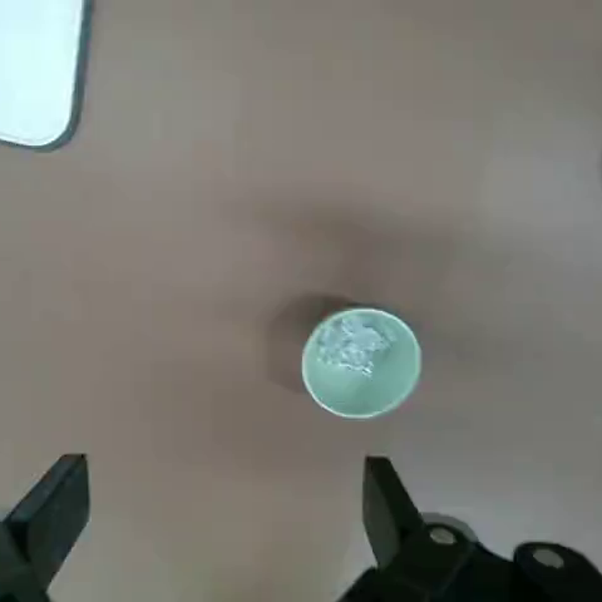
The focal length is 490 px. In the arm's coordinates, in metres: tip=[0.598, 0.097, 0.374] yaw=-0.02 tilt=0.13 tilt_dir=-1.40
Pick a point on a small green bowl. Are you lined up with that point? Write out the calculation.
Small green bowl: at (350, 394)
Where the gripper would land: (243, 265)
Gap right in the picture ≈ 0.115 m
Gap up in the picture ≈ -0.137 m
Picture right, in the arm's axes = (cos(yaw), sin(yaw)) = (cos(-0.02), sin(-0.02)) = (1.000, -0.020)
Picture up, in the arm's axes = (-sin(yaw), cos(yaw)) = (0.020, 1.000)
Move = gap right * picture right + gap up * picture up = 0.115 * (1.000, -0.020) + (-0.137) * (0.020, 1.000) = (0.112, -0.139) m
Goal = tip + move = (0.598, 0.097) + (0.112, -0.139) = (0.710, -0.042) m
Distance to move = sqrt(0.112^2 + (-0.139)^2) = 0.179 m
Lined up (within 0.02 m)? 0.179 >= 0.02, so no
